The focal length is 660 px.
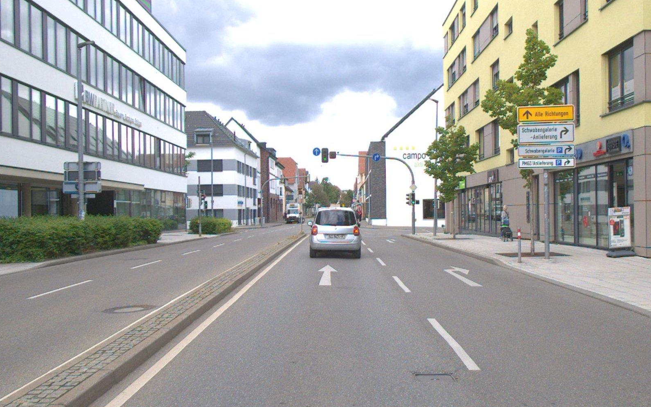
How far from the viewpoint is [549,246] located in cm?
2686

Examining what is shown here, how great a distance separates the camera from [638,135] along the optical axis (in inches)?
733

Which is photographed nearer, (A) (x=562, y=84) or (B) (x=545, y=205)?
(A) (x=562, y=84)

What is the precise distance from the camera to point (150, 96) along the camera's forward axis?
1927 inches

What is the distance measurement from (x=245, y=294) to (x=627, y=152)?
12956 mm

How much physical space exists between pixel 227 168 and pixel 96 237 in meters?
51.1

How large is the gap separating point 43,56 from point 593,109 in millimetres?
24602

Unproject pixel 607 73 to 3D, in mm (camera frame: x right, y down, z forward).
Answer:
(9021, -3986, 20812)

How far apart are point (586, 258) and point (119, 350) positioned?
55.5 ft

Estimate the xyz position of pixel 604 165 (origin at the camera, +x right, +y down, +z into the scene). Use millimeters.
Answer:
(9070, -1174, 21113)

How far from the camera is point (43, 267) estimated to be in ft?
67.4

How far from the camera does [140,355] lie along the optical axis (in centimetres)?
652

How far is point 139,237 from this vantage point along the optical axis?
32731mm

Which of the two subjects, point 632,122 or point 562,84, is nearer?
point 632,122

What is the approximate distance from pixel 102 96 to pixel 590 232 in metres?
27.8

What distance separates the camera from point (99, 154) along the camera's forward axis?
38469 mm

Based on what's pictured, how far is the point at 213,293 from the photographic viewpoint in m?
11.2

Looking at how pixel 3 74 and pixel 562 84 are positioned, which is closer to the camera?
pixel 562 84

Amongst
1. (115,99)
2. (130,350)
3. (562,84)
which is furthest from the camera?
(115,99)

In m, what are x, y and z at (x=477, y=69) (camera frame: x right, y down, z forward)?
(9.51, -8.02, 41.08)

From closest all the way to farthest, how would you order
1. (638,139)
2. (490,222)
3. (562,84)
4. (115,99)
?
1. (638,139)
2. (562,84)
3. (490,222)
4. (115,99)

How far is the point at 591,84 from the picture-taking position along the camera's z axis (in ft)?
72.8

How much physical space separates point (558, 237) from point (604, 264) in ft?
29.1
